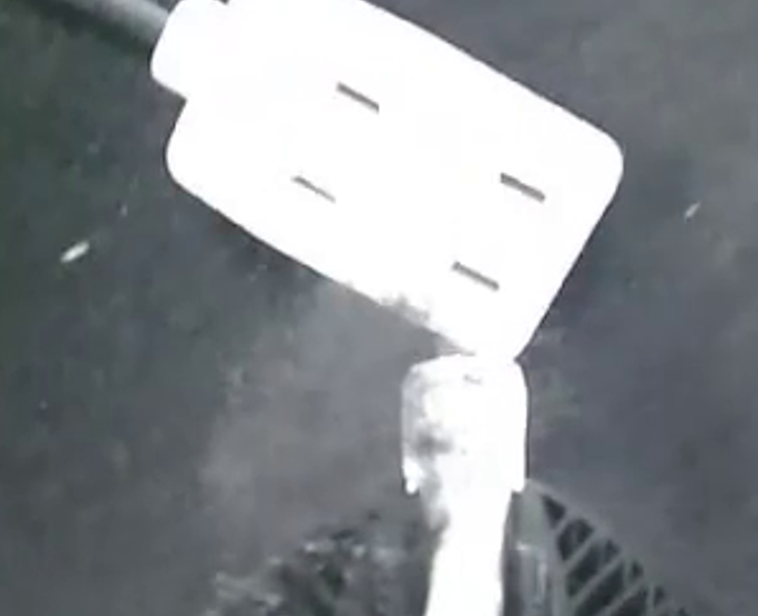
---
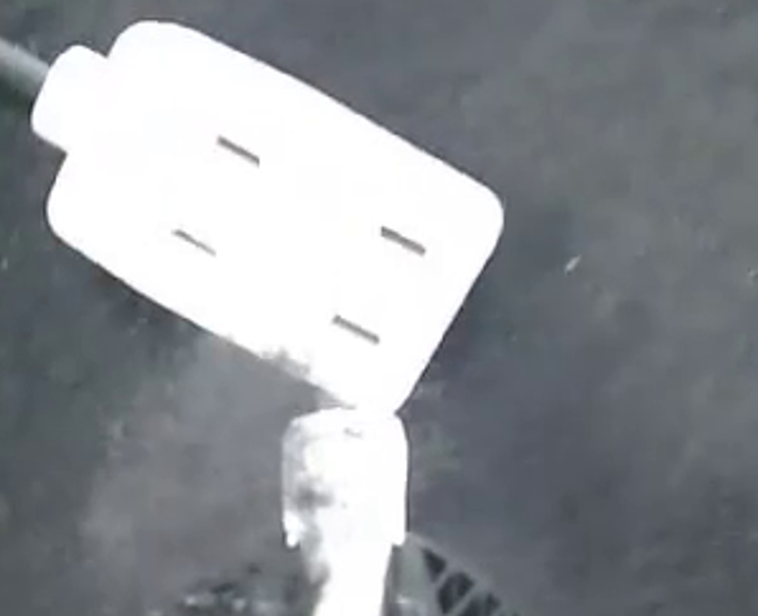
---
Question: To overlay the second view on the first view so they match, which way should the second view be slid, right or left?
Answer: Right

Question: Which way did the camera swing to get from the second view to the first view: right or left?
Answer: Left

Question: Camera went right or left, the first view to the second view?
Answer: Right

